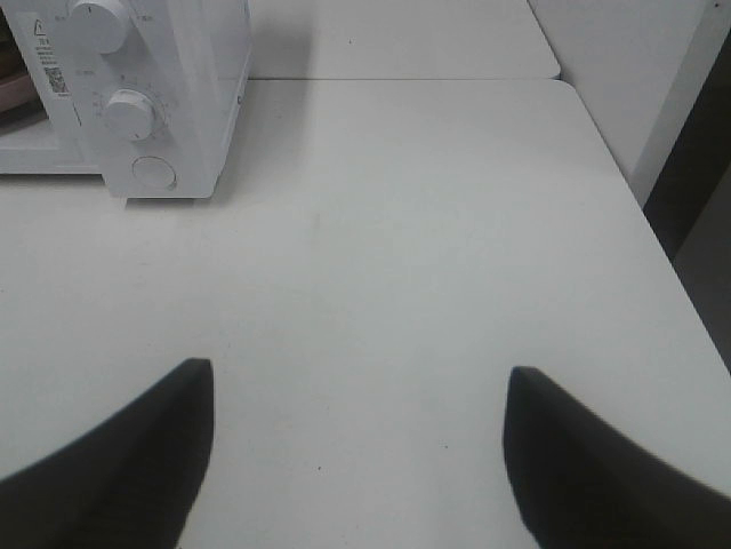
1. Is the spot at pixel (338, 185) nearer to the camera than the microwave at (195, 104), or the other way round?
Looks like the microwave at (195, 104).
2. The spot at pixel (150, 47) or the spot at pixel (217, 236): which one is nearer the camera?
That's the spot at pixel (150, 47).
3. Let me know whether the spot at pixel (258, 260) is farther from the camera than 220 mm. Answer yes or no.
yes
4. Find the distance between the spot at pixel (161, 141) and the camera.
I'd estimate 480 mm.
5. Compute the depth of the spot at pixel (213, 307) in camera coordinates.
Looks like 457 mm.
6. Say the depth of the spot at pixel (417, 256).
Maybe 497 mm.
